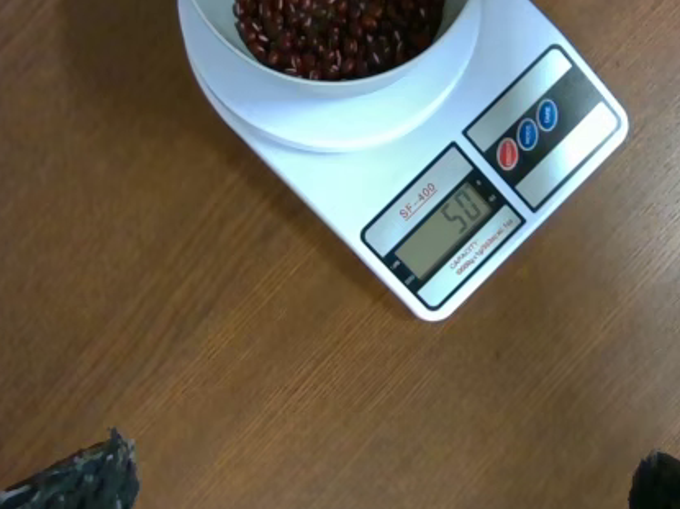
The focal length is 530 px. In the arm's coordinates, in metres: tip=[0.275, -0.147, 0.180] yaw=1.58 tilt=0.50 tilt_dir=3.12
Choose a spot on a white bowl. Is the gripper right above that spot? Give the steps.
White bowl: at (338, 89)
Where the gripper would land: (385, 365)
Gap right in the image ≈ -0.019 m
Gap up in the image ≈ 0.116 m
Image right, in the arm's axes = (cos(yaw), sin(yaw)) = (cos(1.58), sin(1.58)) = (-0.009, 1.000)
Image up, in the arm's axes = (-sin(yaw), cos(yaw)) = (-1.000, -0.009)
Move = gap right * image right + gap up * image up = -0.019 * (-0.009, 1.000) + 0.116 * (-1.000, -0.009) = (-0.116, -0.020) m
New position = tip + move = (0.275, -0.147) + (-0.116, -0.020) = (0.159, -0.167) m
Distance to move = sqrt((-0.116)^2 + (-0.020)^2) = 0.118 m
Lined up (within 0.02 m)? 0.118 >= 0.02, so no
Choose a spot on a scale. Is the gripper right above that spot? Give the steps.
Scale: at (433, 164)
Where the gripper would land: (385, 365)
Gap right in the image ≈ 0.024 m
Gap up in the image ≈ 0.103 m
Image right, in the arm's axes = (cos(yaw), sin(yaw)) = (cos(1.58), sin(1.58)) = (-0.009, 1.000)
Image up, in the arm's axes = (-sin(yaw), cos(yaw)) = (-1.000, -0.009)
Move = gap right * image right + gap up * image up = 0.024 * (-0.009, 1.000) + 0.103 * (-1.000, -0.009) = (-0.103, 0.023) m
New position = tip + move = (0.275, -0.147) + (-0.103, 0.023) = (0.172, -0.124) m
Distance to move = sqrt((-0.103)^2 + 0.023^2) = 0.106 m
Lined up (within 0.02 m)? 0.106 >= 0.02, so no
